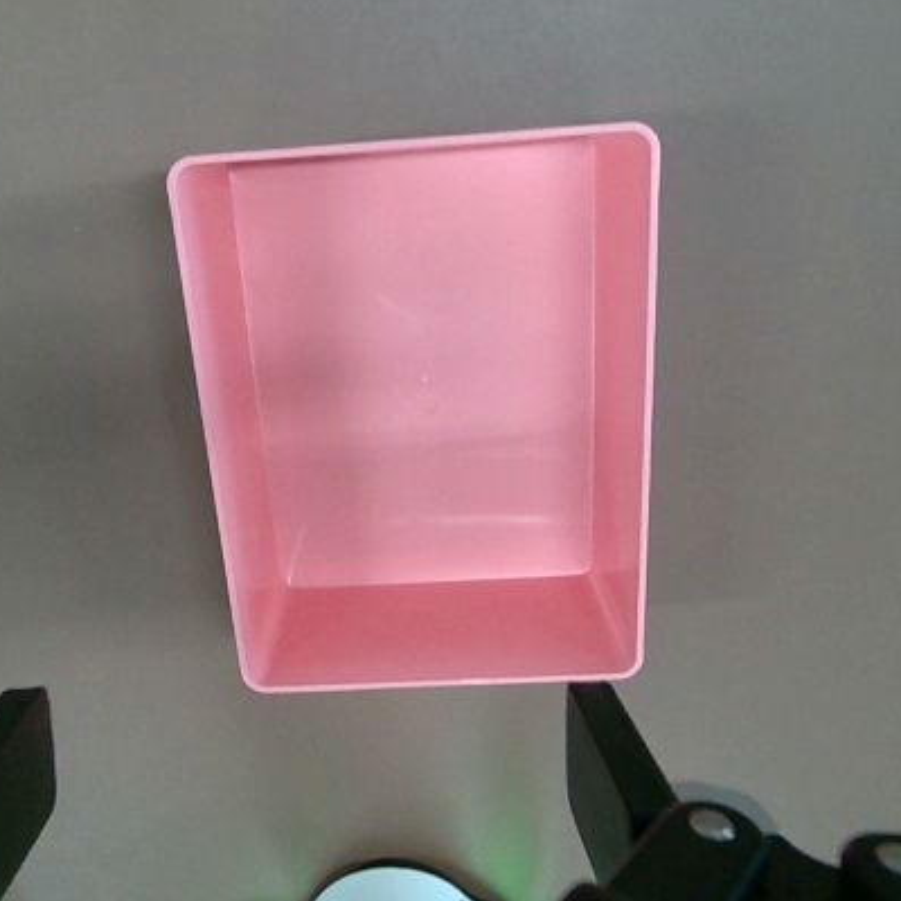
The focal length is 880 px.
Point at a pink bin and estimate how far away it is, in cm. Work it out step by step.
Position in the image: (417, 413)
Endpoints: (412, 144), (454, 682)
Size in the image = sqrt((454 - 412)^2 + (682 - 144)^2) = 540 px
Physical size ≈ 32.6 cm
Distance = focal length * physical size / size in the image = 880 * 32.6 / 540 = 53.1 cm
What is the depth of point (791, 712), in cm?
64.2
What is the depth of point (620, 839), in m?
0.12
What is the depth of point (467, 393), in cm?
56.7
